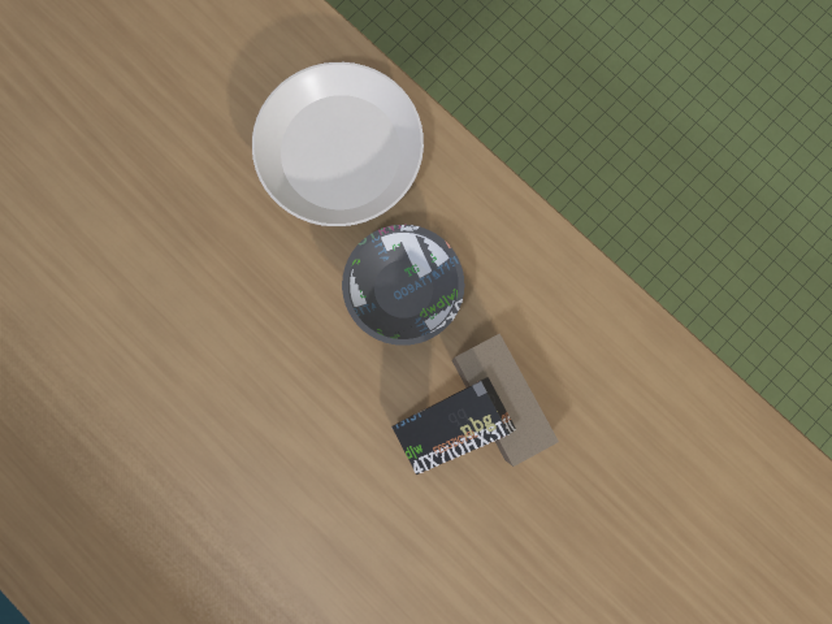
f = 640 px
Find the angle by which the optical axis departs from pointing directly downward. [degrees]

7°

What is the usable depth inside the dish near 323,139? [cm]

2 cm

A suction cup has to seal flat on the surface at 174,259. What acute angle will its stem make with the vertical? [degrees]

0°

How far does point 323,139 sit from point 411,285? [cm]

15 cm

